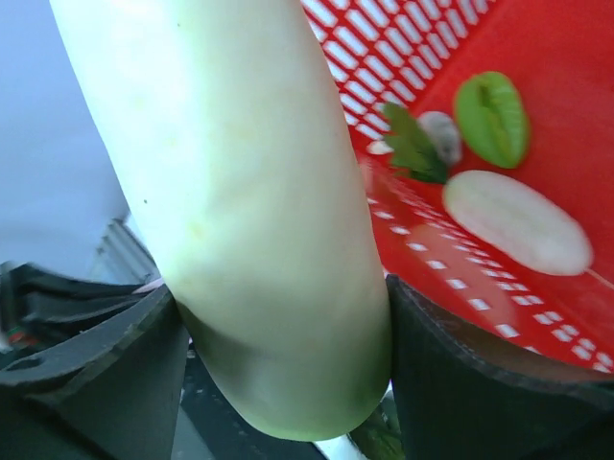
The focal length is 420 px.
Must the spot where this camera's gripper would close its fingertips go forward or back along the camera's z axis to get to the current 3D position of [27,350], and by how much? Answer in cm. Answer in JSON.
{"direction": "forward", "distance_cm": 14.3}

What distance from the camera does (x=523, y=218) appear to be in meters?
0.352

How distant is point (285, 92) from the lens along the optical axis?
97mm

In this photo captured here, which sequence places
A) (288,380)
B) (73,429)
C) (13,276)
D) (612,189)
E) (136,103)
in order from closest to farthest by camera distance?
1. (73,429)
2. (136,103)
3. (288,380)
4. (13,276)
5. (612,189)

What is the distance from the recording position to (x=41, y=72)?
0.643m

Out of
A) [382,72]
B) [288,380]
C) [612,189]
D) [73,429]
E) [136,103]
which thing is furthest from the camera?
[382,72]

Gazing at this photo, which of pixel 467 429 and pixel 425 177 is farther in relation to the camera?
pixel 425 177

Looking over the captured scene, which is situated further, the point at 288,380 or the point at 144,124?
the point at 288,380

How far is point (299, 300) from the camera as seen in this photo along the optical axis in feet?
0.358

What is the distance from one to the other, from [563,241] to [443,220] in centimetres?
9.7

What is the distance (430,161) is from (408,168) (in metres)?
0.023

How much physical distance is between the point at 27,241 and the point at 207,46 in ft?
2.765

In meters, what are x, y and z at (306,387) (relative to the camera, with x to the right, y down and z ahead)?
(0.000, 0.046, 0.119)

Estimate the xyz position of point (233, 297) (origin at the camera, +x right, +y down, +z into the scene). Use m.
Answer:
(-0.020, 0.018, 0.109)

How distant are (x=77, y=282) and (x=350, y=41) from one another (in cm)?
32.4

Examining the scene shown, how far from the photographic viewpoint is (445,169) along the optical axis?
42.4cm

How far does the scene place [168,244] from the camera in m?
0.109

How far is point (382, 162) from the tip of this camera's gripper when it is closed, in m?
0.336

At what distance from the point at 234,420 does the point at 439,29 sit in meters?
0.535

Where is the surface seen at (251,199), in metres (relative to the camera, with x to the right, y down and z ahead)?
(-0.013, -0.007, 0.100)

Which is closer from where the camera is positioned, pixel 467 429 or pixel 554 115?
pixel 467 429

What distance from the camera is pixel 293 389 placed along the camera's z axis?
0.119 m

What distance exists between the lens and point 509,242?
1.183 ft

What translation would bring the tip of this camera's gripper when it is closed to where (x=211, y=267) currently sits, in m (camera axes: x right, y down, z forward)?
(-0.019, -0.009, -0.042)

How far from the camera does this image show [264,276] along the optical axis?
0.106m

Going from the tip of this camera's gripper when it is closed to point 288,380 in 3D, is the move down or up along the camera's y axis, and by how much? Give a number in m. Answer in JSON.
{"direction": "down", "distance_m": 0.024}

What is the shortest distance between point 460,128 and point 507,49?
4.11 inches
